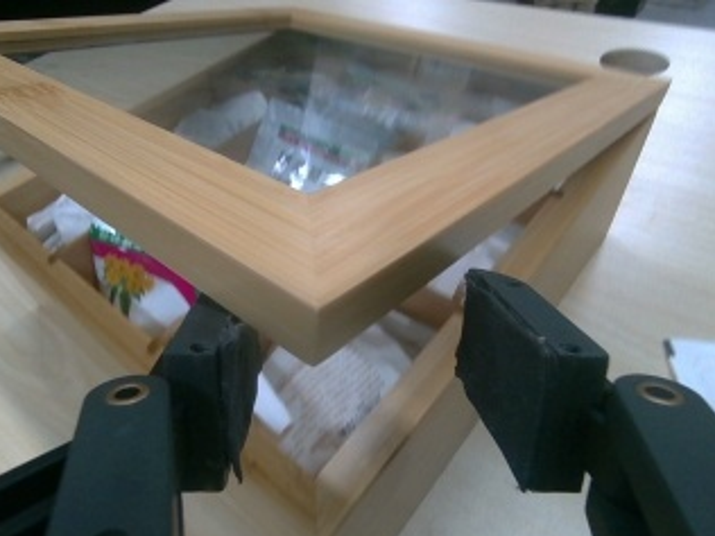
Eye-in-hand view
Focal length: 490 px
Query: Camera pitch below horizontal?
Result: Around 46°.
